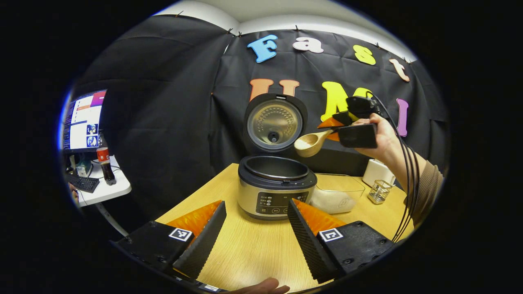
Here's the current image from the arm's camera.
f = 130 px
[request] Is it true that the rice cooker near <278, 179> is closer to the camera than the lid near <276, 111>?
[reply] Yes
[request] Discarding the one that sits higher in the picture, which of the lid near <276, 111> or the rice cooker near <278, 179> is kept?
[reply] The rice cooker
